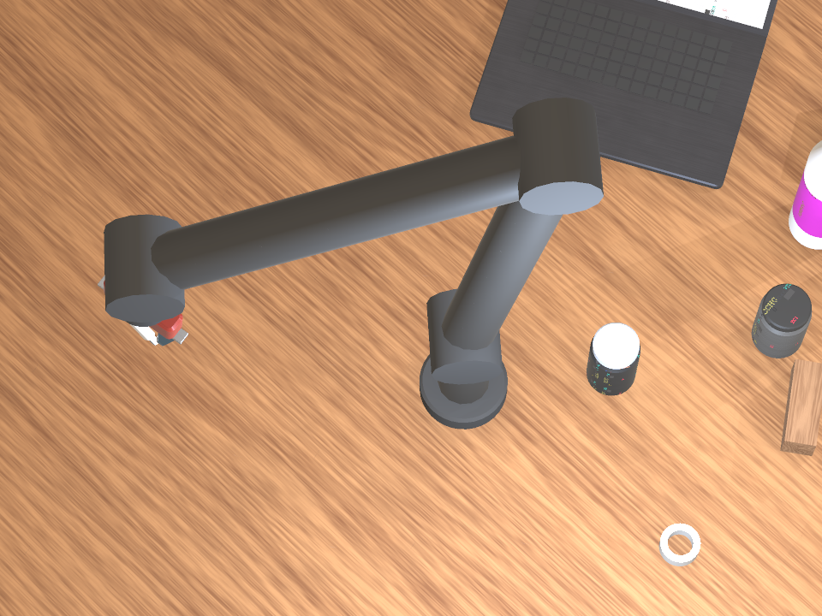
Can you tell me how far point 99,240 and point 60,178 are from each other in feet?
0.34

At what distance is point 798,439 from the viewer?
3.14 metres

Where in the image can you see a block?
(802, 408)

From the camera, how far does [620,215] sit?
129.74 inches

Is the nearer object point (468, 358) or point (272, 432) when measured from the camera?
point (468, 358)

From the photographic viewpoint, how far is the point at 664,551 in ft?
10.22

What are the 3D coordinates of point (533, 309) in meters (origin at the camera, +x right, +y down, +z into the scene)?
(0.157, 0.002, 3.251)

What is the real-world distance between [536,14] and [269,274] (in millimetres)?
508

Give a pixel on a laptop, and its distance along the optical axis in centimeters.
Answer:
(634, 74), 335.3 centimeters

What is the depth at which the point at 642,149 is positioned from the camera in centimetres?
331.5

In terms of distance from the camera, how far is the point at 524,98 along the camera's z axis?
334.3 cm

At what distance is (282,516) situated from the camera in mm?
3157

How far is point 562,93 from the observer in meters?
3.35

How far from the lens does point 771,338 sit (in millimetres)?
3158

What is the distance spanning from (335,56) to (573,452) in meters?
0.64

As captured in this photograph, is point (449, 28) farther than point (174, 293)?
Yes

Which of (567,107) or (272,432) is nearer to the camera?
(567,107)

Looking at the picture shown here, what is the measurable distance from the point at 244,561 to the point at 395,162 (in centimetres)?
57.1

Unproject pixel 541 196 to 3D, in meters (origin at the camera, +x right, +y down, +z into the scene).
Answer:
(0.131, -0.112, 2.526)
